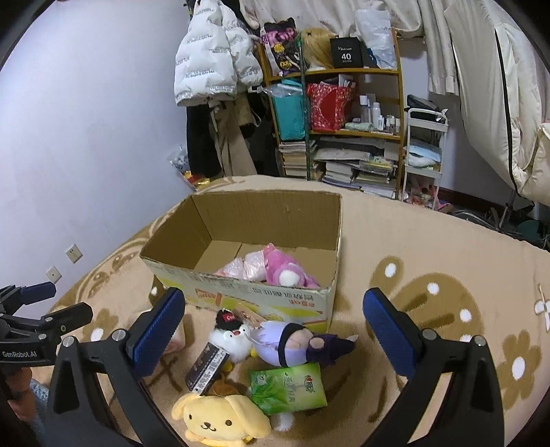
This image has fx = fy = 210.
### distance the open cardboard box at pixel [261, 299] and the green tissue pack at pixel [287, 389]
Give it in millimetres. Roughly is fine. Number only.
99

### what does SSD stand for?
solid-state drive

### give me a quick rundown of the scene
An open cardboard box sits on a flower-patterned blanket with soft toys in and in front of it, plus a couple of small packages. Black gripper parts show at the left and lower right. Behind are a cluttered shelf, a hanging white puffy jacket and a pale wall.

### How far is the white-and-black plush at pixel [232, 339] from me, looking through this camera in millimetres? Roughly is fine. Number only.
219

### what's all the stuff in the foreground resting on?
a beige blanket with a flower pattern

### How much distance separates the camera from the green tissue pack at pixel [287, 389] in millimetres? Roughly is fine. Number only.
167

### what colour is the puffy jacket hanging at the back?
white

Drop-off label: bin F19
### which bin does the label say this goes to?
F19

